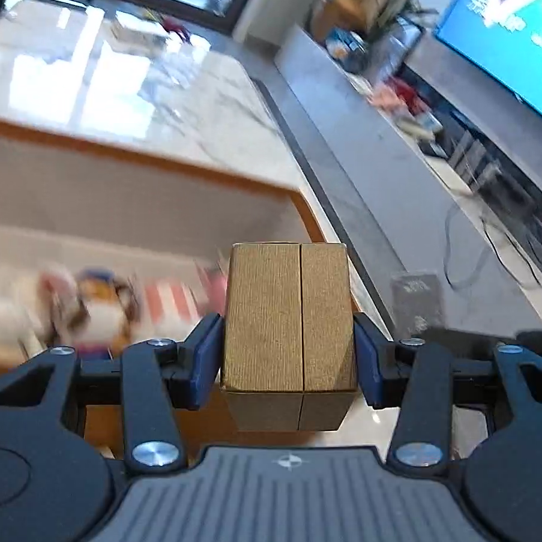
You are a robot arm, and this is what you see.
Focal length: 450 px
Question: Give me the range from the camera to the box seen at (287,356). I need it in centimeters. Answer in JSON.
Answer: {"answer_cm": 12.6}

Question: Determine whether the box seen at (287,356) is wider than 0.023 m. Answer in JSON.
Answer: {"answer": true}

